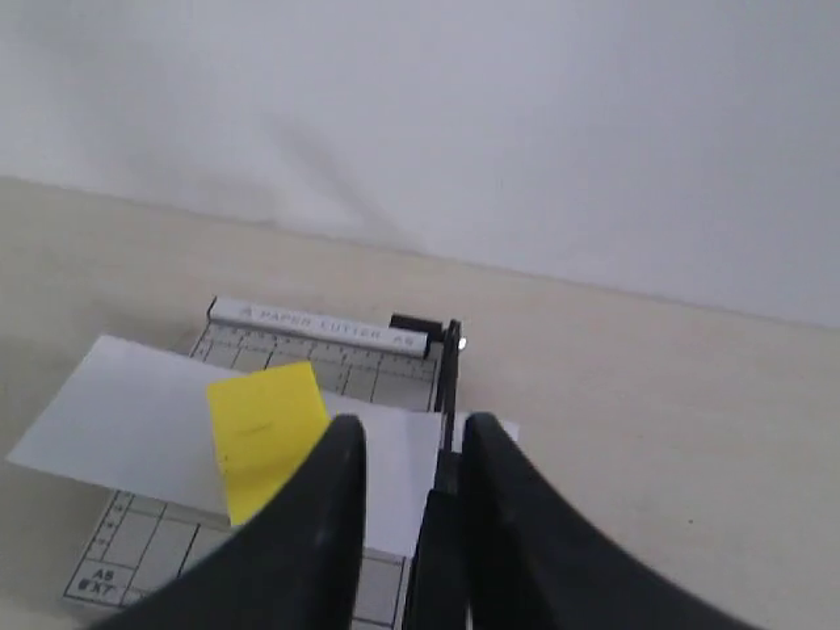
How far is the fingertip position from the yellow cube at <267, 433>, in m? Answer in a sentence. Measured at the fingertips, my distance to the yellow cube at <267, 433> is 0.245 m.
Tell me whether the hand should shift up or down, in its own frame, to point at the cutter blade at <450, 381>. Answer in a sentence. In the end effector's frame, pointing straight at the cutter blade at <450, 381> requires the gripper to move down.
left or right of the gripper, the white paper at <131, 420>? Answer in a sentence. In this image, the white paper at <131, 420> sits on the gripper's left.
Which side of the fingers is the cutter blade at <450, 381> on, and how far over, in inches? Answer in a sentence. In the left-right direction, the cutter blade at <450, 381> is displaced from the claw by 1.1 in to the right.
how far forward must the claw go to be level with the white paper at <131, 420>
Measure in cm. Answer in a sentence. The forward offset of the white paper at <131, 420> from the gripper's fingertips along the tool axis is 25.8 cm.
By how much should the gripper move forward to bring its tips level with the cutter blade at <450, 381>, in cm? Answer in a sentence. The along-axis distance from the fingertips to the cutter blade at <450, 381> works out to 30.0 cm.
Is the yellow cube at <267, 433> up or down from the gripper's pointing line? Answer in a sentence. To aim directly at the yellow cube at <267, 433>, the end effector must shift, in its own frame, down.
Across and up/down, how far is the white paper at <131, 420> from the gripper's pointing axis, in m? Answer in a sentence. The sideways and vertical offset from the gripper's axis to the white paper at <131, 420> is 0.177 m to the left and 0.150 m down.
